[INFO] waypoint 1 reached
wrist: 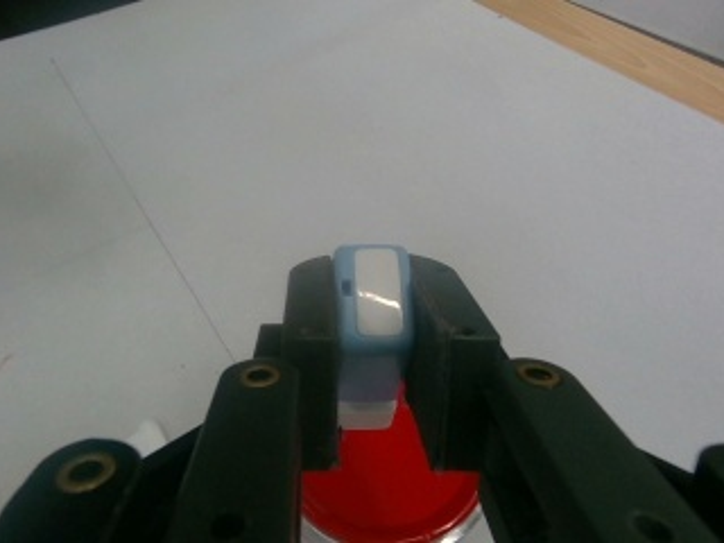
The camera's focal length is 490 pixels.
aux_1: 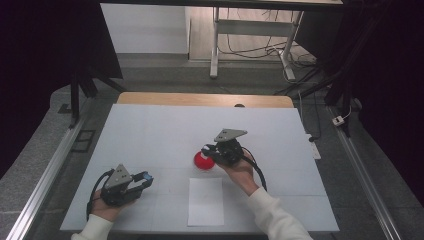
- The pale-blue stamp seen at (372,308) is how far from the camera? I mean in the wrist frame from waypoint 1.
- 8.9 cm
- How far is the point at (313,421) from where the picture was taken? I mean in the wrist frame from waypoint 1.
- 7.6 cm
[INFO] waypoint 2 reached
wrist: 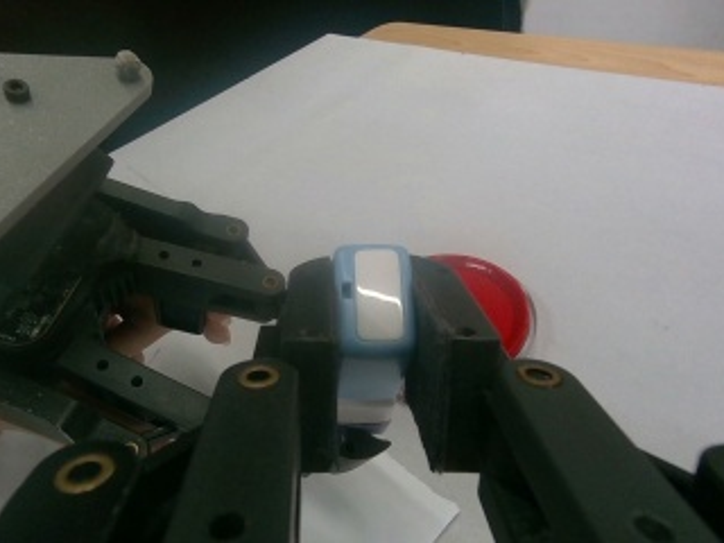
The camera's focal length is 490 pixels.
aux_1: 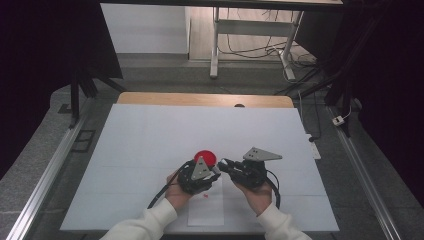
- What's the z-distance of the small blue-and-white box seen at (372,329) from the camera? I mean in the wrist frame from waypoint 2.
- 8.8 cm
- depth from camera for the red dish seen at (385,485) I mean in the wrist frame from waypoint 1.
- 15.5 cm
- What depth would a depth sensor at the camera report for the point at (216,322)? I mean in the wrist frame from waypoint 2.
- 17.1 cm
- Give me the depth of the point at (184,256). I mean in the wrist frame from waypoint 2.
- 14.6 cm
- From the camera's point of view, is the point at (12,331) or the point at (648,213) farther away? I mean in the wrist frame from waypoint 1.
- the point at (648,213)
